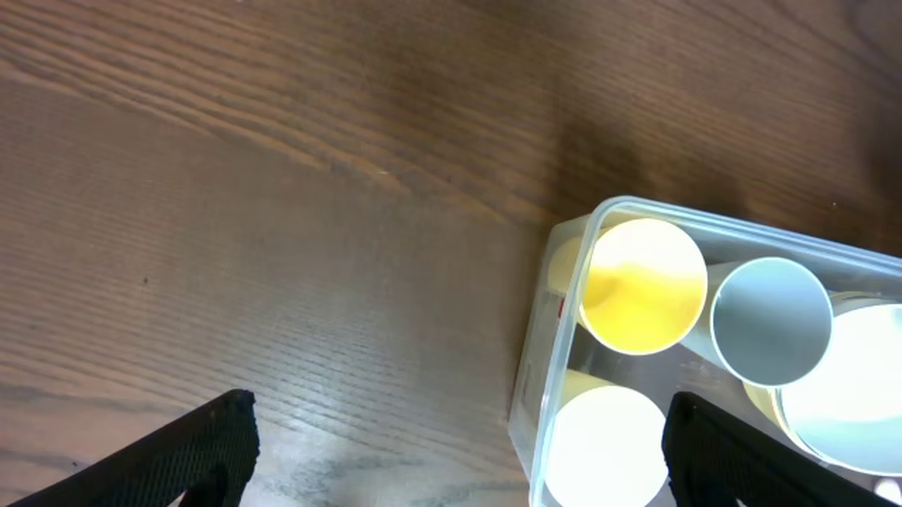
Which way is the yellow cup seen at (646, 279) from the gripper, left or right?
Right for the yellow cup seen at (646, 279).
I need to know whether the container seen at (853, 269) is less than 0.2m from the hand's fingertips. Return a boolean.
False
If the gripper were to line up with the pale grey cup seen at (763, 331), would it shift left or right?
Pretty sure it's right.
How far must the end effector move forward until its tips are level with the yellow cup seen at (646, 279)? Measure in metres. Roughly is fine.
I'd say 0.19m.
How far past the fingertips, in the pointing direction, is the pale grey cup seen at (763, 331)? Measure in metres. Roughly is fine.
Around 0.17m to go.
